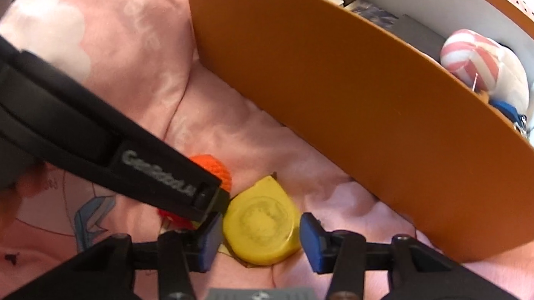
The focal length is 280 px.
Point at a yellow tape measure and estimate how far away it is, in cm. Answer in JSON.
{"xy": [262, 229], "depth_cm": 16.5}
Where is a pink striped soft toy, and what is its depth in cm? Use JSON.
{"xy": [471, 58], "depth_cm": 17.5}
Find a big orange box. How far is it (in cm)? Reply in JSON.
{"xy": [341, 93], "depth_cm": 14.8}
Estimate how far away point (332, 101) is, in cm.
15.8
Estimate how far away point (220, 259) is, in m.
0.168
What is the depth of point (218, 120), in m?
0.218
